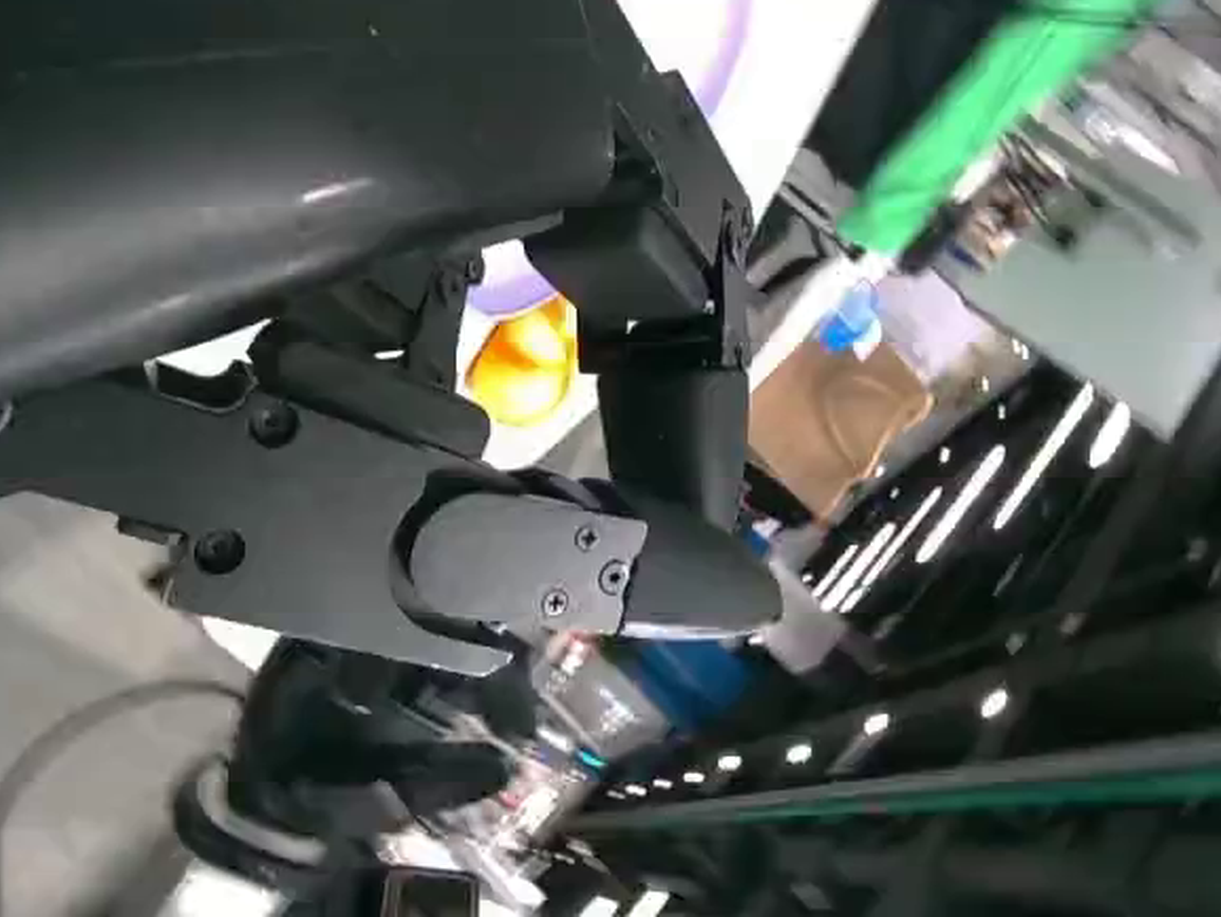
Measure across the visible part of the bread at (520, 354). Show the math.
Physical size ~ 6.2 cm
Edges: (489, 335), (571, 387)
Size in the image = sqrt((571 - 489)**2 + (387 - 335)**2) = 97 px
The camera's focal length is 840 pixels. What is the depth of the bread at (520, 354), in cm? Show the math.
Depth = focal length * physical size / size in the image = 840 * 6.2 / 97 = 53.7 cm
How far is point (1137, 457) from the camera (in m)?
4.208
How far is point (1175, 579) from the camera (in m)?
3.373
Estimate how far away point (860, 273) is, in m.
1.254
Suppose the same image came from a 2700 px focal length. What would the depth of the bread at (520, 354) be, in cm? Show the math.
Depth = focal length * physical size / size in the image = 2700 * 6.2 / 97 = 172.6 cm
